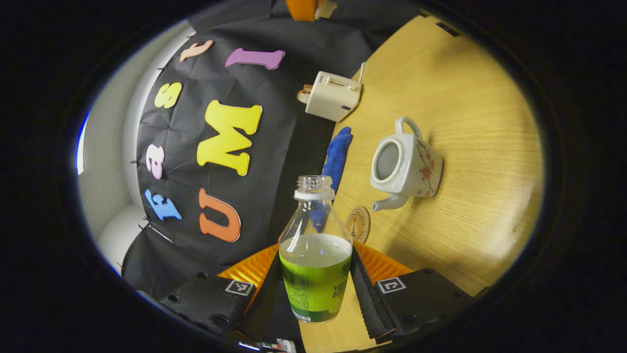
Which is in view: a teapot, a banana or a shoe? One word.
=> Teapot
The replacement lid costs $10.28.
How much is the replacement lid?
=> The replacement lid costs $10.28.
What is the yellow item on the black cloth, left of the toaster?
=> It is a yellow letter M.
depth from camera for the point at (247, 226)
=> 64.0 centimetres
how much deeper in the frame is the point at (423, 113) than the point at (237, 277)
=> 6.9 centimetres
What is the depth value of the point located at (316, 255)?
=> 8.8 centimetres
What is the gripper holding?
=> The gripper is holding a clear plastic bottle with a green label.
